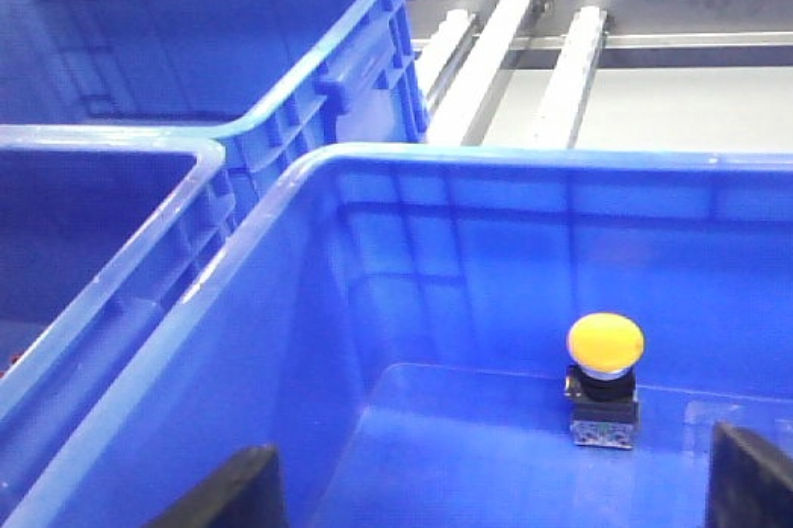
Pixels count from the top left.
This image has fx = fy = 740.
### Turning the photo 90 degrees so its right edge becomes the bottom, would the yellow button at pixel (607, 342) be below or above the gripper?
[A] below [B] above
[A]

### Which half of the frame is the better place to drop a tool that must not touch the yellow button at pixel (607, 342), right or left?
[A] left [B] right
[A]

